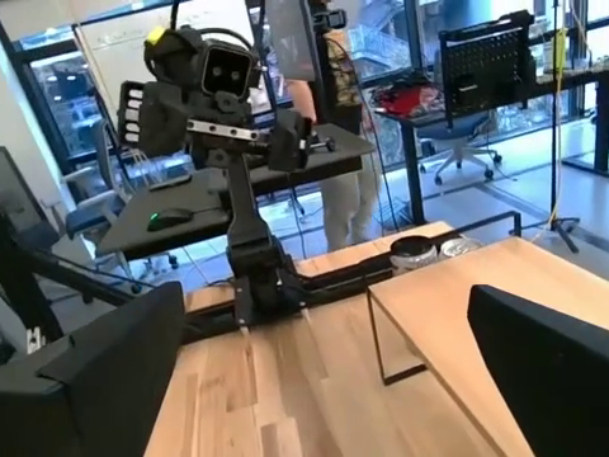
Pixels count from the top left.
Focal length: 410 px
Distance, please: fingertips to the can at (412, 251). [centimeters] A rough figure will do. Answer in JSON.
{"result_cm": 42}

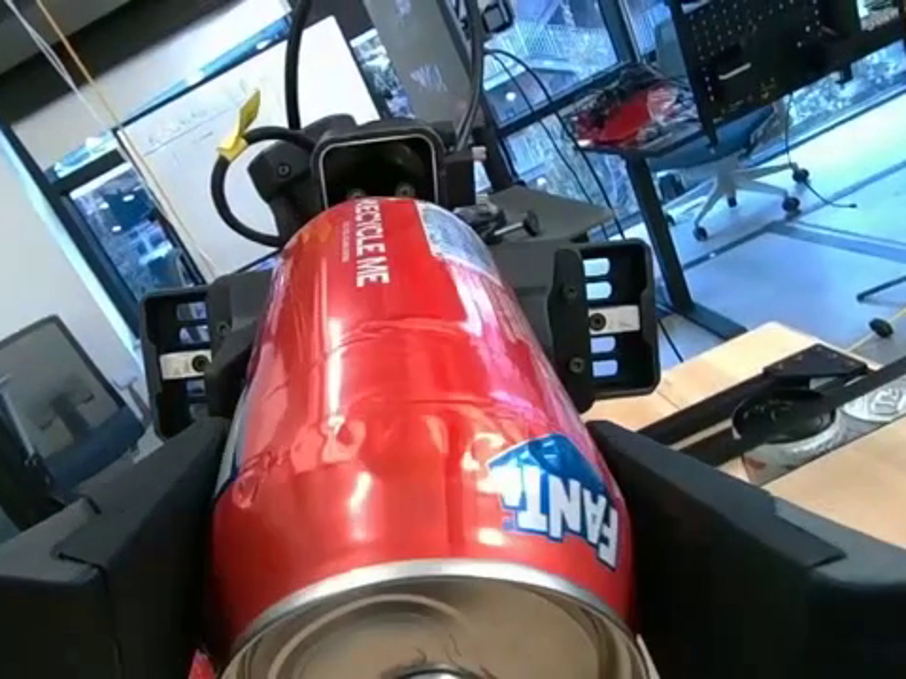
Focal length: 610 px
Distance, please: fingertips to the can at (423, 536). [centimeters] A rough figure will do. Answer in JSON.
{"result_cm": 4}

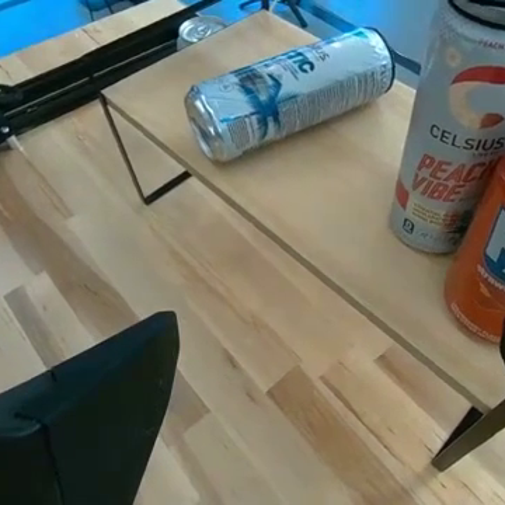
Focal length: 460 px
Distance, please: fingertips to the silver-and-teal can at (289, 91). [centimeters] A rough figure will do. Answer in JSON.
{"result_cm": 25}

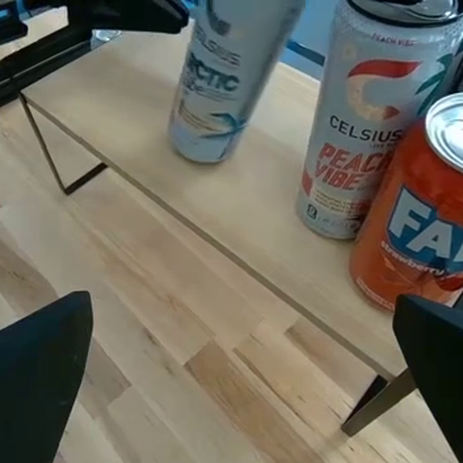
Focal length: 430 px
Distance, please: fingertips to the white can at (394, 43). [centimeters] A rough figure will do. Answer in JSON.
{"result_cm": 14}

